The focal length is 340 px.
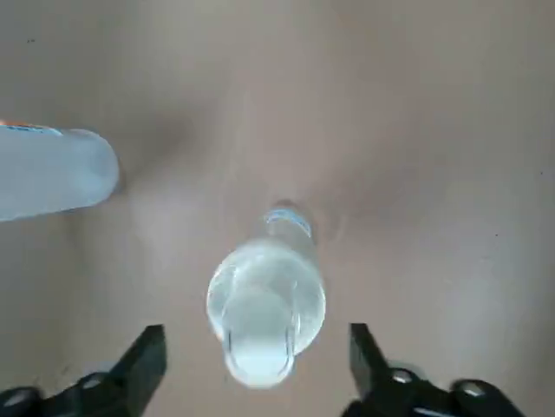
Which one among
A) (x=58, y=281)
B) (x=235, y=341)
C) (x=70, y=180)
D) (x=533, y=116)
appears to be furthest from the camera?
(x=58, y=281)

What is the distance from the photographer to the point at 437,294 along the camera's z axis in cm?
39.1

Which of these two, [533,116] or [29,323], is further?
[29,323]

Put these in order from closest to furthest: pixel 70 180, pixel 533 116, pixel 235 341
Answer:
pixel 235 341 → pixel 70 180 → pixel 533 116

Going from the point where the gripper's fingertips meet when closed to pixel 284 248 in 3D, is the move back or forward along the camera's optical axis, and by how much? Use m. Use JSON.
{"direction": "forward", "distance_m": 0.056}

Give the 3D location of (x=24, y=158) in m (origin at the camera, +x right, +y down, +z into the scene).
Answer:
(-0.193, -0.039, 0.253)

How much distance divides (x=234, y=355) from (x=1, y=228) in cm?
40.8

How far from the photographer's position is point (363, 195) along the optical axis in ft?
1.247

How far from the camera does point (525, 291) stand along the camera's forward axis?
0.385 m

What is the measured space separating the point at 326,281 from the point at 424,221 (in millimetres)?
131

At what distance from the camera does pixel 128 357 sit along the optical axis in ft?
0.373

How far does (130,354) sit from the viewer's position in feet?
0.379

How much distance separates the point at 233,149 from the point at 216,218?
82mm

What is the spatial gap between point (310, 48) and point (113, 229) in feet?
1.012

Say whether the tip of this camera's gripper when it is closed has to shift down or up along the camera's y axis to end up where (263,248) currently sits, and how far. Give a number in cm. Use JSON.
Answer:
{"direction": "up", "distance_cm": 3.1}

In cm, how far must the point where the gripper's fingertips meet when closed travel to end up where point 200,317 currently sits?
27.8

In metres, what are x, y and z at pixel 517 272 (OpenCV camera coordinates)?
(0.275, 0.072, 0.383)

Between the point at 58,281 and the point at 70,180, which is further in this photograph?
the point at 58,281

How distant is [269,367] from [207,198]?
0.863ft

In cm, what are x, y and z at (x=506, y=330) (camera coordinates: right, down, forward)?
(26.8, 14.2, 39.3)

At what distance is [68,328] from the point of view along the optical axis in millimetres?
419

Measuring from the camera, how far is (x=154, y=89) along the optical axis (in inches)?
14.81

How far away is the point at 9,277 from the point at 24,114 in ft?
0.658

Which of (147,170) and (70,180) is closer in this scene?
(70,180)

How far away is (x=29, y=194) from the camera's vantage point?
0.262 m

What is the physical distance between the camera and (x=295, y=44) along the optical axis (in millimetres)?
363

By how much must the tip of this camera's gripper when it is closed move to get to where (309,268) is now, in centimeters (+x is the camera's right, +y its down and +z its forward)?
(2.7, -1.9, 4.9)
